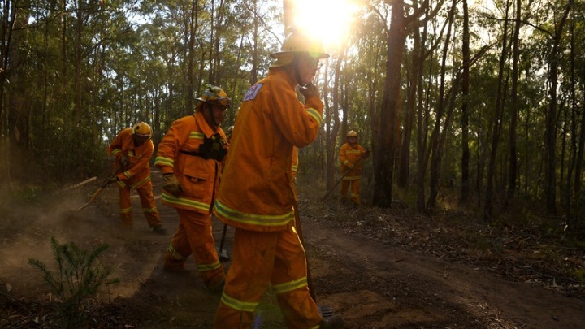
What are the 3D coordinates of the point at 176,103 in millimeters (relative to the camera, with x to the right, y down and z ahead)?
(-9920, -5221, 36031)

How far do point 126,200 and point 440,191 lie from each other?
13.6 m

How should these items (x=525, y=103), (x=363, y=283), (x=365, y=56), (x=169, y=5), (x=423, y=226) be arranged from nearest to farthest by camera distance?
(x=363, y=283) → (x=423, y=226) → (x=525, y=103) → (x=365, y=56) → (x=169, y=5)

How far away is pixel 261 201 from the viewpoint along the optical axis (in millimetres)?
2777

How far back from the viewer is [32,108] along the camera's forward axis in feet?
51.2

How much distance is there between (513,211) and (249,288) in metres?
11.2

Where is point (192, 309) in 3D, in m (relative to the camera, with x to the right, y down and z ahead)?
(-0.95, 1.39, 4.02)

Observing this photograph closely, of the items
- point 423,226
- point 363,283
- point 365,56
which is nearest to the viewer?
point 363,283

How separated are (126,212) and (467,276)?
5815 millimetres

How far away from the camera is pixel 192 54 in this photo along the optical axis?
2112 cm

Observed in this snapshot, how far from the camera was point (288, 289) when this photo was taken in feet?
9.43

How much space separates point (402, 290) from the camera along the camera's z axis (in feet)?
15.1

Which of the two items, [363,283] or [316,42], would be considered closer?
[316,42]

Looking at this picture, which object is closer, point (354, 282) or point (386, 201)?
point (354, 282)

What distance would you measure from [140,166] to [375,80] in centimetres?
1473

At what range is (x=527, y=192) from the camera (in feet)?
77.7

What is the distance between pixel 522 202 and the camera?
50.8ft

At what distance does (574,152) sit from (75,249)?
1744 cm

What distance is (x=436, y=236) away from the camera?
7258 millimetres

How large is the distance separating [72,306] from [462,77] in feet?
47.8

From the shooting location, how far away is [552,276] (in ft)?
17.3

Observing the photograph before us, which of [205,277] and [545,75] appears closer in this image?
[205,277]

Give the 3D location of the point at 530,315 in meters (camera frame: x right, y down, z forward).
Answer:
(2.31, 1.47, 4.09)
